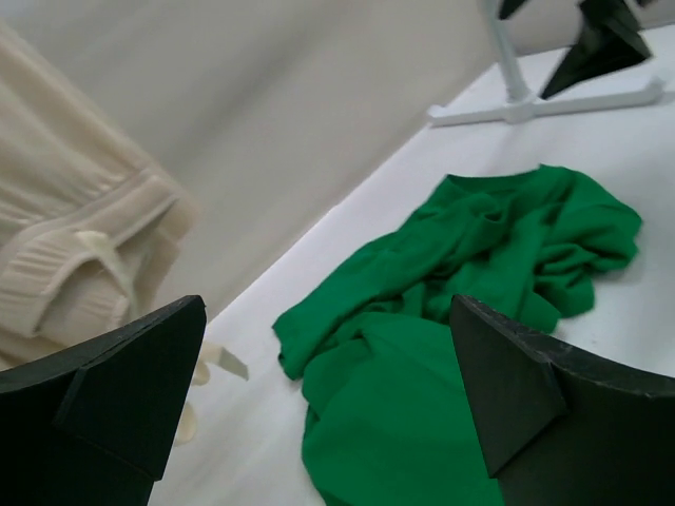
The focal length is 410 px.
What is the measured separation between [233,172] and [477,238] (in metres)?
0.417

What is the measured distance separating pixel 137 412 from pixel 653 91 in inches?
23.79

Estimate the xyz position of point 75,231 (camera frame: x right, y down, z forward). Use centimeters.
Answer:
(-16.3, -1.7, 25.1)

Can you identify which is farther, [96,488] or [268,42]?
[268,42]

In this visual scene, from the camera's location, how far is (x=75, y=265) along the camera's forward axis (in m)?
0.232

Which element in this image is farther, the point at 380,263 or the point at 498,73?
the point at 498,73

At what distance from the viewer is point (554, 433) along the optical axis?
0.079 m

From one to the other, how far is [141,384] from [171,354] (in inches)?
0.74

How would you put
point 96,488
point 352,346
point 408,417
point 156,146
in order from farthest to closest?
point 156,146 > point 352,346 > point 408,417 > point 96,488

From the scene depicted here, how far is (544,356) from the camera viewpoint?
3.41 inches

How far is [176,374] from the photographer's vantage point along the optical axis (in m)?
0.127

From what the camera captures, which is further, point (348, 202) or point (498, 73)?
point (498, 73)

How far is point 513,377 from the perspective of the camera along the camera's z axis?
9.7 cm

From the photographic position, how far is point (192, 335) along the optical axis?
5.56 inches

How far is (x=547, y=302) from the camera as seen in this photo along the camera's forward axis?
32.0 centimetres

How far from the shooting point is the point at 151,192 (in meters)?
0.304

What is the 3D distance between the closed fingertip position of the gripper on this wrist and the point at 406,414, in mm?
174

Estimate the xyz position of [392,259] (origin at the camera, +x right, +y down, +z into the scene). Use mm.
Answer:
(57, 1, 453)

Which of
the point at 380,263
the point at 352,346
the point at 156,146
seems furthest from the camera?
the point at 156,146

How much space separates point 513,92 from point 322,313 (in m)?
0.428

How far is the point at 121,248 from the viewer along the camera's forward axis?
0.289 meters

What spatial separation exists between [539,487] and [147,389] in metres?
0.096

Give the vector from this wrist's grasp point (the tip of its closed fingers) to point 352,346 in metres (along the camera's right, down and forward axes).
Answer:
(0.017, 0.061, 0.215)

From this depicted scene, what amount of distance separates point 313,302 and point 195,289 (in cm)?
25.5

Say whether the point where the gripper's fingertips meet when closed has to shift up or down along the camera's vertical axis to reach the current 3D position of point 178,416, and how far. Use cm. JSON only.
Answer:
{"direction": "down", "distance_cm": 3.4}

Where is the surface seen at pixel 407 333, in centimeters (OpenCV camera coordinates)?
(5.6, 6.3, 34.6)

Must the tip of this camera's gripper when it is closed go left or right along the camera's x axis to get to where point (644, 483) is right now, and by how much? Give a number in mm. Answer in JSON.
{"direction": "right", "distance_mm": 50}
